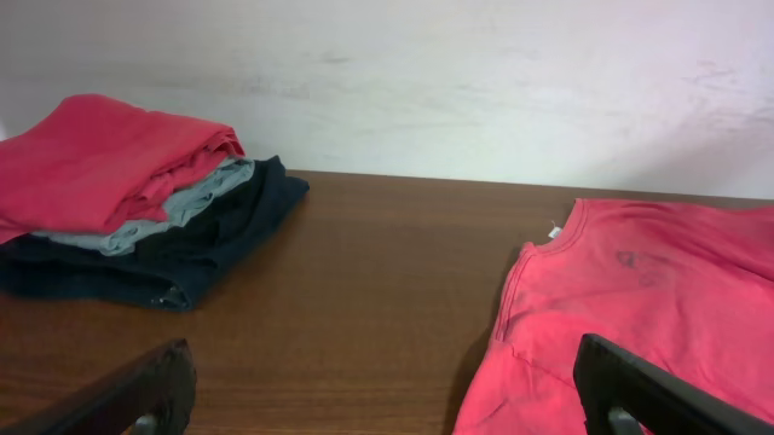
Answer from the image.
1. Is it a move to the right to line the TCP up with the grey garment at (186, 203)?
No.
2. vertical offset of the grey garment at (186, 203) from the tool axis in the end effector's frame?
The up/down offset of the grey garment at (186, 203) from the tool axis, in the gripper frame, is 9.0 centimetres down.
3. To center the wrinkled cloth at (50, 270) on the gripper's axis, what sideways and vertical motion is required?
The gripper should go 29.9 centimetres left and 12.0 centimetres down.
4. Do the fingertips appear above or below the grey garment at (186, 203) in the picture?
In the picture, the fingertips are below the grey garment at (186, 203).
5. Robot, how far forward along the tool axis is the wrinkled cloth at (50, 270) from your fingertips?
That'd be 21.6 centimetres.
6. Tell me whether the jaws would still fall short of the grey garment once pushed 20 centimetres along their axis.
Yes.
